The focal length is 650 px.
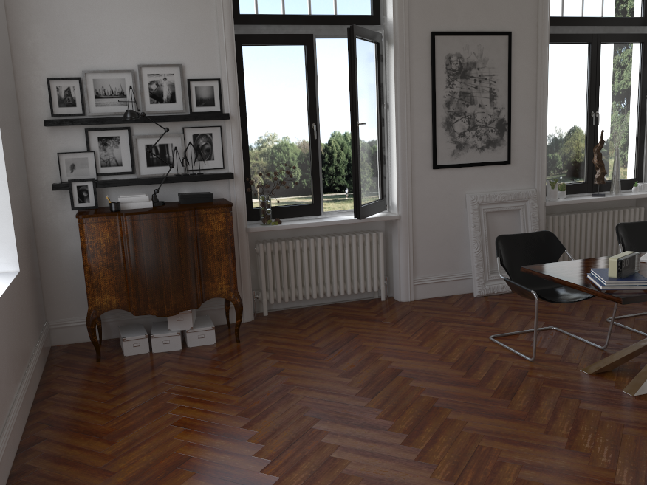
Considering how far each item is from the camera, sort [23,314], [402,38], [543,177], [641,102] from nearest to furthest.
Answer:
1. [23,314]
2. [402,38]
3. [543,177]
4. [641,102]

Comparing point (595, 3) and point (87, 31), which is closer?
point (87, 31)

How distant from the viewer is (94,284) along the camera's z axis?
17.1ft

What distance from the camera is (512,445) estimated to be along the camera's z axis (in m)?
3.62

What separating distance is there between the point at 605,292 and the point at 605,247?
13.1ft

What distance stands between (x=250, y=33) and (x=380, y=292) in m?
2.94

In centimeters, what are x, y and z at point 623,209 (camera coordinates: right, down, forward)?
(348, -38, 758)

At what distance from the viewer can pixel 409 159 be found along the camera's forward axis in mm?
6498

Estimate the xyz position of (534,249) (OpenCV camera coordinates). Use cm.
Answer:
(173, 6, 538)

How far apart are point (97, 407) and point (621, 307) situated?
4721 mm

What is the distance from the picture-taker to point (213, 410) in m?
4.26

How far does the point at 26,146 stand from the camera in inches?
216

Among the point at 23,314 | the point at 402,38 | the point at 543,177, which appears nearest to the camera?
the point at 23,314

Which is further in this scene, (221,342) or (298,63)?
(298,63)

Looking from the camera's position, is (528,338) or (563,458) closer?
(563,458)

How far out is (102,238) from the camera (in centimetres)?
516

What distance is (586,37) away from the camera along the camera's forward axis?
7.21 meters

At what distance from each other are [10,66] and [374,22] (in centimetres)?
331

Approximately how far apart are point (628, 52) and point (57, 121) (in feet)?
20.0

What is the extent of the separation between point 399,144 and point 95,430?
388 centimetres

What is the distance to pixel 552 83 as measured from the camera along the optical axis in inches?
283

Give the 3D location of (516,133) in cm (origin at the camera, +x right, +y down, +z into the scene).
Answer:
(201, -113, 684)

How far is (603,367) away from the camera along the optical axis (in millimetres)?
4579
